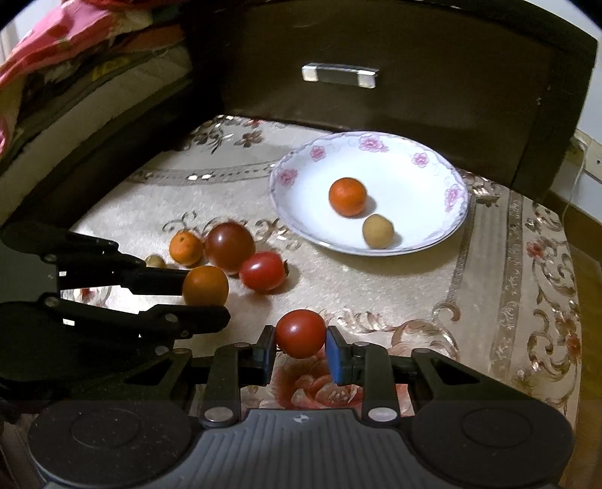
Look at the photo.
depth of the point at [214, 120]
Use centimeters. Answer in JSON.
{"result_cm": 41.4}
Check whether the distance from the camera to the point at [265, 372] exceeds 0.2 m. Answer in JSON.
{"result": false}
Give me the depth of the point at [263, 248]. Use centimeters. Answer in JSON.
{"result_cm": 24.5}
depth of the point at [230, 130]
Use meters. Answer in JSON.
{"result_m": 0.388}
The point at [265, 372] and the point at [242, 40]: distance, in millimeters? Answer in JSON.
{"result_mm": 408}
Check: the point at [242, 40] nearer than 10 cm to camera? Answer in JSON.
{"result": false}
